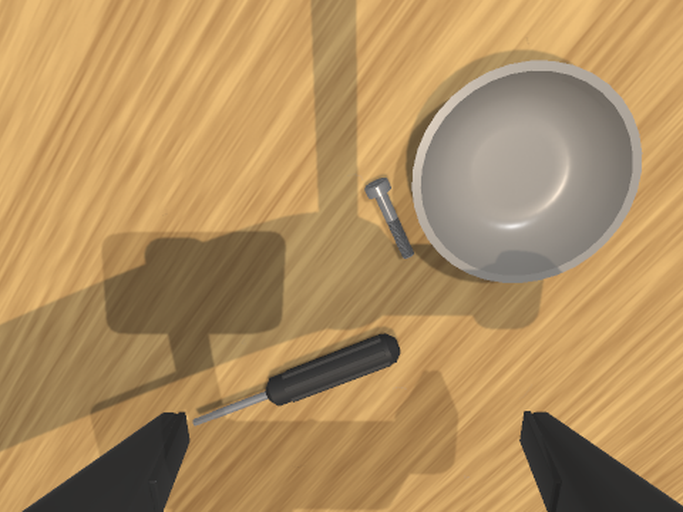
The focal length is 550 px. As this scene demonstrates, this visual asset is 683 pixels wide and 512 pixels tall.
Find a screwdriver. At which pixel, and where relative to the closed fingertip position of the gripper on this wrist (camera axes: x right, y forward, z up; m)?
(320, 374), offset (-0.012, 0.067, 0.000)

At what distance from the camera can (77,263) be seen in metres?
0.224

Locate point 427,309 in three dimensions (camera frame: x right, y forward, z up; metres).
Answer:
(0.036, 0.227, -0.022)

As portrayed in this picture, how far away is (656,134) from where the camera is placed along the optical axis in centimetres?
19.7

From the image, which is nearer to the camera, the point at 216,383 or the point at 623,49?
the point at 623,49

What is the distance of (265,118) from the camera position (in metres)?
0.199

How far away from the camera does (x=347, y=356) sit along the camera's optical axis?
22.5 cm

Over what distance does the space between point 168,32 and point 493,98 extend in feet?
0.372

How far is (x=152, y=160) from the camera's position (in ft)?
0.677

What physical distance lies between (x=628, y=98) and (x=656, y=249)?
6.2 cm

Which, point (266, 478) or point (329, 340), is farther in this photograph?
point (266, 478)

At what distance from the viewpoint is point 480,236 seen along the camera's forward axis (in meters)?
0.205

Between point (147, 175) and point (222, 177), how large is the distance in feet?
0.094

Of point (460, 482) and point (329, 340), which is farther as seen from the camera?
point (460, 482)

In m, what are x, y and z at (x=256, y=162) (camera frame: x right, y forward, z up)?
(-0.032, 0.206, 0.035)

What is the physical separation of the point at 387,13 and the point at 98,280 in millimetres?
153

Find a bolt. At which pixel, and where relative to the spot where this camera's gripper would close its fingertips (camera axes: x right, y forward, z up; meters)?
(389, 214), offset (0.014, 0.046, 0.065)

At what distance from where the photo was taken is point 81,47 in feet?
0.629

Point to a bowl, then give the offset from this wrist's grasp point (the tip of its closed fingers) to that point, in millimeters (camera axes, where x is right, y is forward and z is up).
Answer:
[527, 171], offset (64, 42, 80)

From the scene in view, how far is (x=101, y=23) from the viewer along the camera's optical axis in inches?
7.43
